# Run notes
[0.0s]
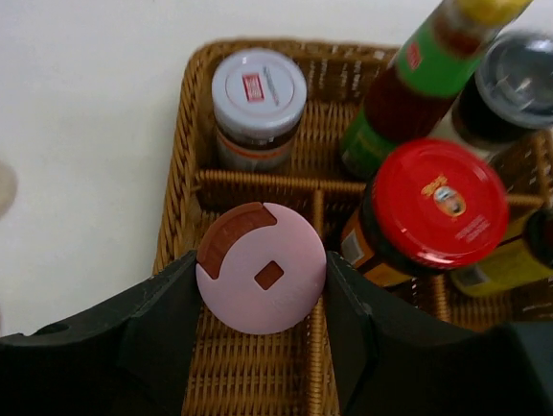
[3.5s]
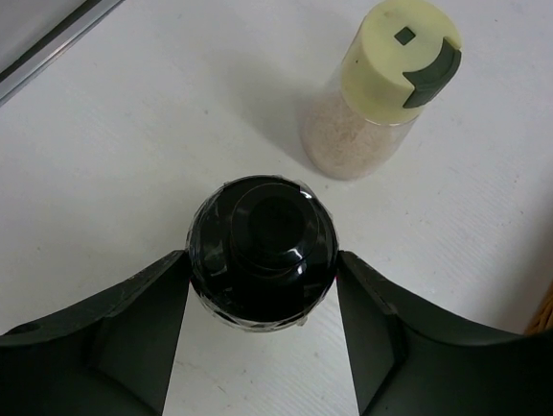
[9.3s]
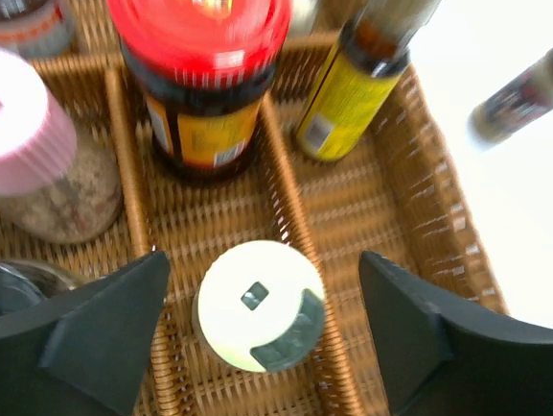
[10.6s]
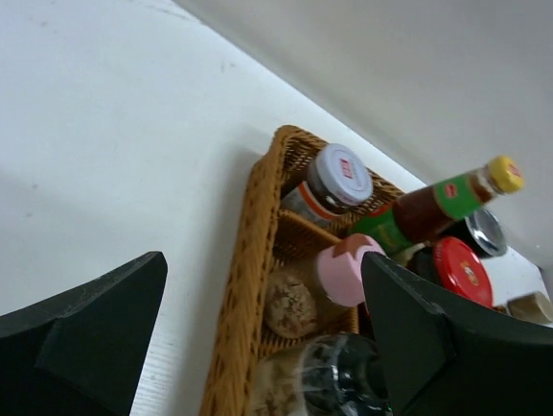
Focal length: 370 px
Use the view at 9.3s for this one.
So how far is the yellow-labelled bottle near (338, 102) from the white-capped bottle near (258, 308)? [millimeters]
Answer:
125 mm
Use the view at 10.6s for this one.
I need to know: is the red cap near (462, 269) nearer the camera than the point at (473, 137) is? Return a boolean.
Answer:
true
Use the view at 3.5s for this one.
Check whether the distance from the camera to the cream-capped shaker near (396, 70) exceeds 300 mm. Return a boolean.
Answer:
false
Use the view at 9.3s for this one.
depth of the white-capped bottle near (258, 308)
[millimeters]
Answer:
134 mm
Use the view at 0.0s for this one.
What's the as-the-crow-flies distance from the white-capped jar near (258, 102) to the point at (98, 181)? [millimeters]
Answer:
170 mm
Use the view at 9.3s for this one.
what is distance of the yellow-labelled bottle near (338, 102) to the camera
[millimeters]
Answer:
205 mm
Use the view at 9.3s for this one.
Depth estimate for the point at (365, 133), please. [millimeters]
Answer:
288 mm
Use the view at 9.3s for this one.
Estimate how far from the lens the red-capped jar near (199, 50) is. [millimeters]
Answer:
129 mm
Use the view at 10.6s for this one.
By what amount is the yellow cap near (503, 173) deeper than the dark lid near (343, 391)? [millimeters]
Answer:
112 mm
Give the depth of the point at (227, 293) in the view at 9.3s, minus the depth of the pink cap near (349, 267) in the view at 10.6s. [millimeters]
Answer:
-126 mm
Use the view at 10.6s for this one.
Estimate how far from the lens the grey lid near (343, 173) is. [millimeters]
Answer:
336 mm
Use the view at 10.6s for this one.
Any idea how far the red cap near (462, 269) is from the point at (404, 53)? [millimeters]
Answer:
368 mm
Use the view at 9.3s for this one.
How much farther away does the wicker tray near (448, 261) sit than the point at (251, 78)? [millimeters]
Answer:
90 mm
